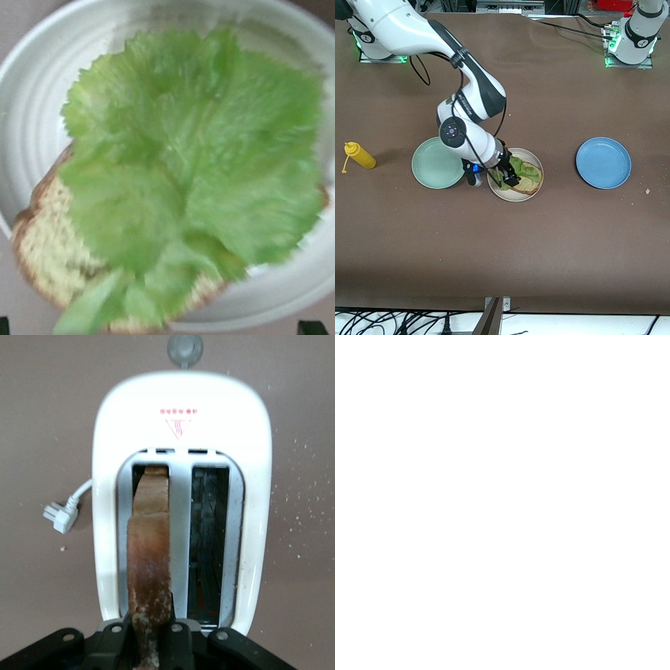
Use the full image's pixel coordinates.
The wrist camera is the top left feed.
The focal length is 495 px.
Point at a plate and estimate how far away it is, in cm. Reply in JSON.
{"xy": [23, 111], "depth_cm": 23.4}
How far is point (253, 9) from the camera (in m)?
0.20
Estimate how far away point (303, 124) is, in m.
0.19
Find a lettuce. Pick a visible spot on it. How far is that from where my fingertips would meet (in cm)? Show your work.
Where the fingertips would meet: pixel (158, 330), depth ≈ 16.4 cm
Lettuce: pixel (194, 150), depth ≈ 18.6 cm
Forward = object depth - fingertip depth = 18.6 - 16.4 = 2.2 cm
Right of the fingertips ≈ 1.2 cm
Down from the fingertips ≈ -6.0 cm
Straight-line distance = sqrt(forward^2 + right^2 + down^2) = sqrt(2.2^2 + 1.2^2 + (-6.0)^2) = 6.5 cm
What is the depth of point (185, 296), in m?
0.24
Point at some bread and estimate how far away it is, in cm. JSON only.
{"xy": [41, 245], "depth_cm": 24.9}
